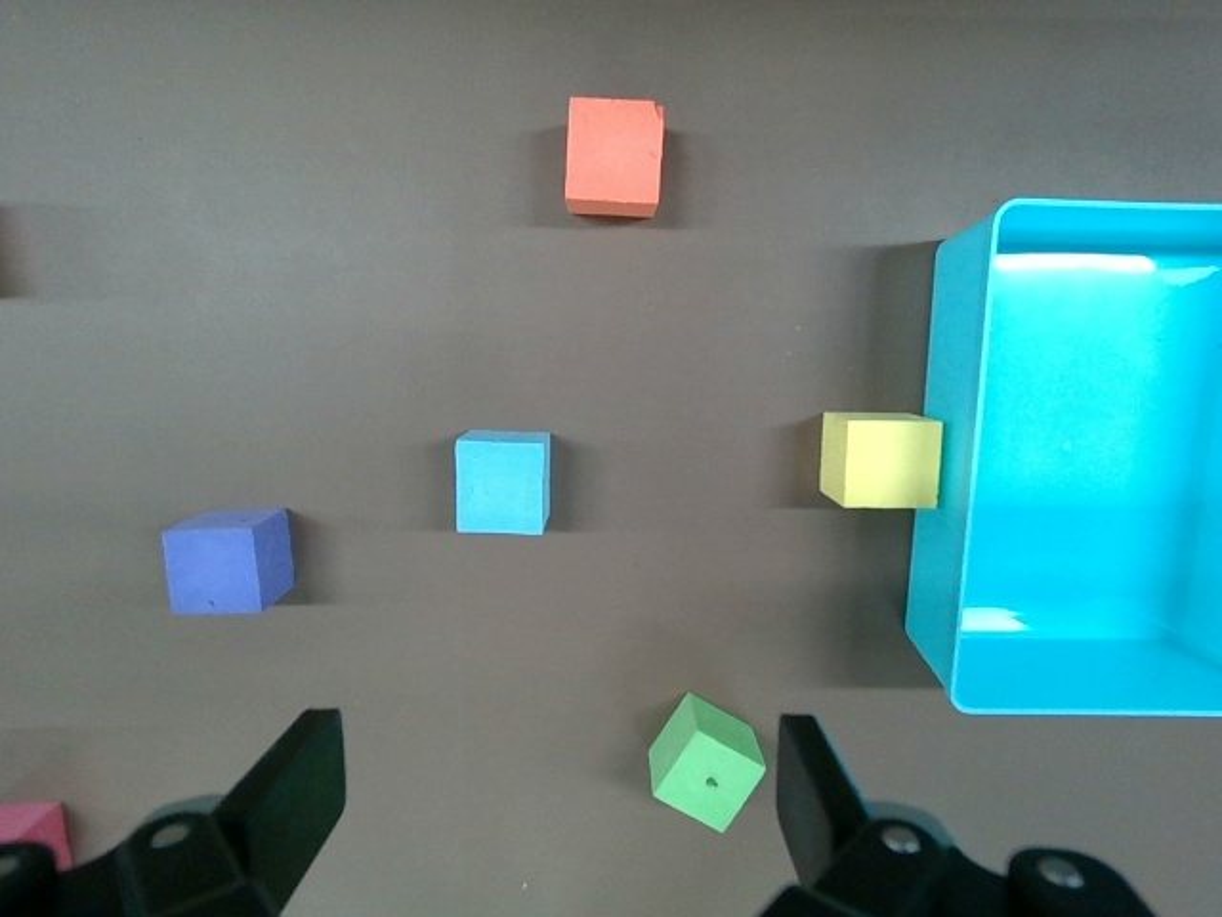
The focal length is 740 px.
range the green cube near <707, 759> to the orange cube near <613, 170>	0.408m
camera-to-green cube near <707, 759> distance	0.530m
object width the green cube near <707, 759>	0.080m
